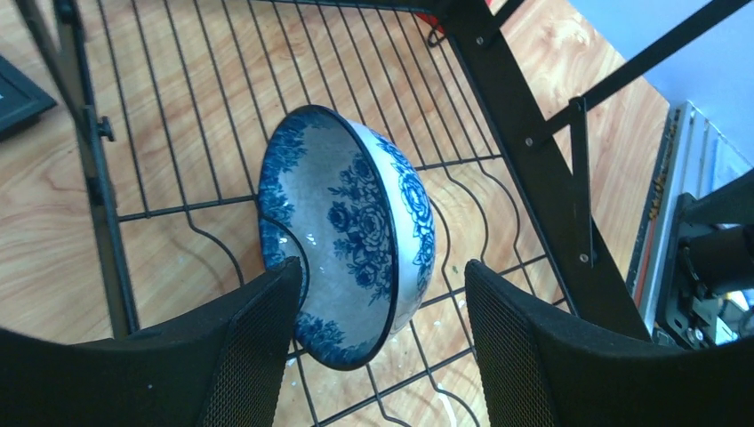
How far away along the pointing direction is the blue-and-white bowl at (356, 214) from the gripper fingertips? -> approx. 59 mm
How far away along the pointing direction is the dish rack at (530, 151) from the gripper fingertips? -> approx. 154 mm
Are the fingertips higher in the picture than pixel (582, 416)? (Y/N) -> Y
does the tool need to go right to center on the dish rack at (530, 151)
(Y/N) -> Y
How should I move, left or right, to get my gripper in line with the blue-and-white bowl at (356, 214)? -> left
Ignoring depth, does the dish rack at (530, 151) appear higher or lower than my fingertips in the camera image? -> higher
